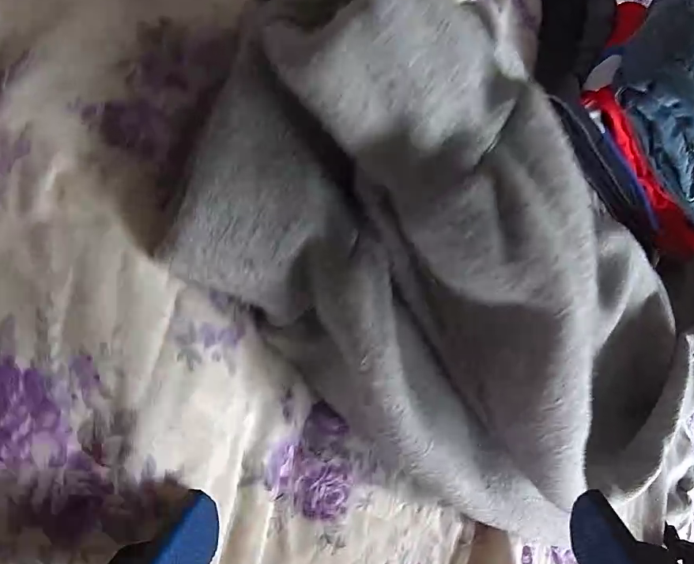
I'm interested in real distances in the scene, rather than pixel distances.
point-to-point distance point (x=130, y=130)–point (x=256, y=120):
33 mm
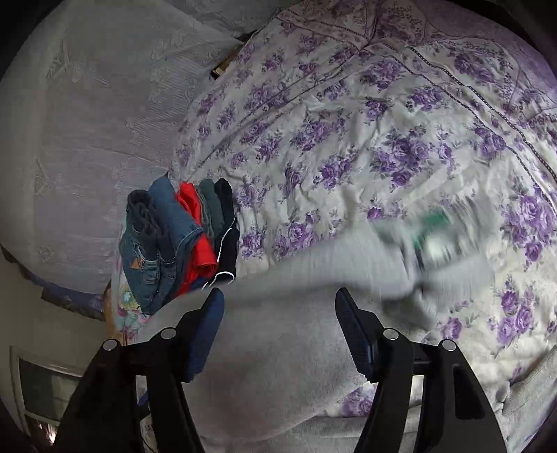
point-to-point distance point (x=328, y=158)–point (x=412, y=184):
117 mm
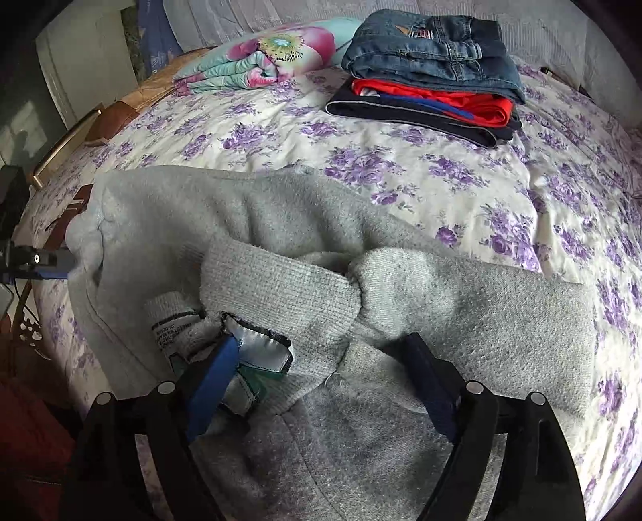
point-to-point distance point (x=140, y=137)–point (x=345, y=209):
495 mm
